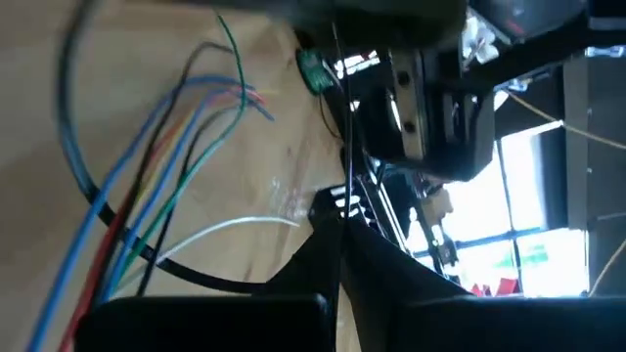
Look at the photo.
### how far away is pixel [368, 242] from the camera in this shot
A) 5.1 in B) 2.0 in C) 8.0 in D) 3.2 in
D

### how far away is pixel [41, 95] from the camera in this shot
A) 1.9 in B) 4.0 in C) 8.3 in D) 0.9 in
B

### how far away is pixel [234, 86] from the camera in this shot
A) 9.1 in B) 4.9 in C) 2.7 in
A

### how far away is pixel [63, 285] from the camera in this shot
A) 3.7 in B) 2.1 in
A

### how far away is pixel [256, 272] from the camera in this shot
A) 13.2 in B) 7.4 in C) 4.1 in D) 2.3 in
B

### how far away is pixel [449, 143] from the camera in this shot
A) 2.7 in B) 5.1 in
B

